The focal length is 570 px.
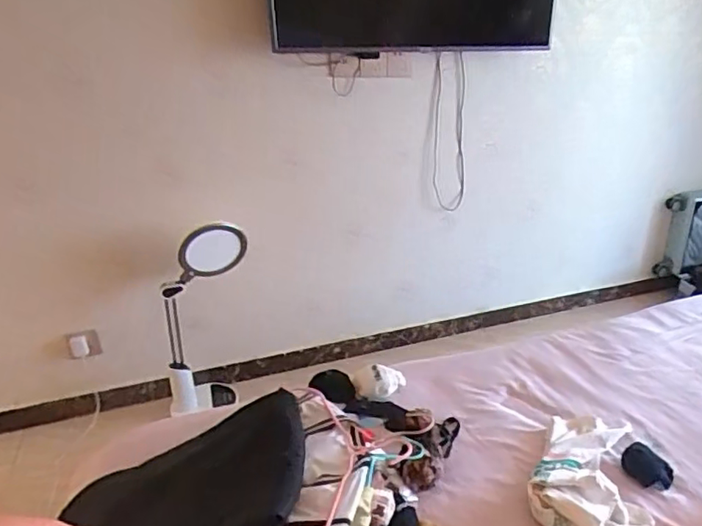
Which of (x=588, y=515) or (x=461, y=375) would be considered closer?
(x=588, y=515)

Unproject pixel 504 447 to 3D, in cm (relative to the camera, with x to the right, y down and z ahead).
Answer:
(29.7, 35.6, 104.3)

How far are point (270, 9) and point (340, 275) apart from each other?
850 mm

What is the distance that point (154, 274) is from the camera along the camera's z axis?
1.869m

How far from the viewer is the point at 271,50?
1633 millimetres

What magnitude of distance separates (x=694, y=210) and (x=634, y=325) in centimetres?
94.7

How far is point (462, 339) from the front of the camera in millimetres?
2090

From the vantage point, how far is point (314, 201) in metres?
1.881

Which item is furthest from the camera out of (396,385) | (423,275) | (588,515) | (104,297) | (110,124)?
(423,275)

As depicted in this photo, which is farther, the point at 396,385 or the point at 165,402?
the point at 165,402

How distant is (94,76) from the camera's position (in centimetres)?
160.6

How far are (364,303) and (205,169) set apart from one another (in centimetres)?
68.7

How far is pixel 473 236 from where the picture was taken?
203.0 cm

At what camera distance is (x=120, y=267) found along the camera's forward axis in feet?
6.050

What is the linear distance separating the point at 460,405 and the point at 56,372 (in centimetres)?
126.8

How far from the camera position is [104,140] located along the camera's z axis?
1.703 metres

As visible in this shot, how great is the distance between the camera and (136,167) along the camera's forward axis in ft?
5.711

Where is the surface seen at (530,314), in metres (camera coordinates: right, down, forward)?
(0.732, 0.212, 2.192)

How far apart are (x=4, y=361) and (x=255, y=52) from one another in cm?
112.9

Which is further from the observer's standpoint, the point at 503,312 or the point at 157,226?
the point at 503,312

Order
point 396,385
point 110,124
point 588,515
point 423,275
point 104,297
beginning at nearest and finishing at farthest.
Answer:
point 588,515 < point 396,385 < point 110,124 < point 104,297 < point 423,275

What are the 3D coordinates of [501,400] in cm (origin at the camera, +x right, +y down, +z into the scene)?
(32.4, 29.5, 116.2)

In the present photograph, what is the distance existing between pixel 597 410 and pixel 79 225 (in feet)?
4.873
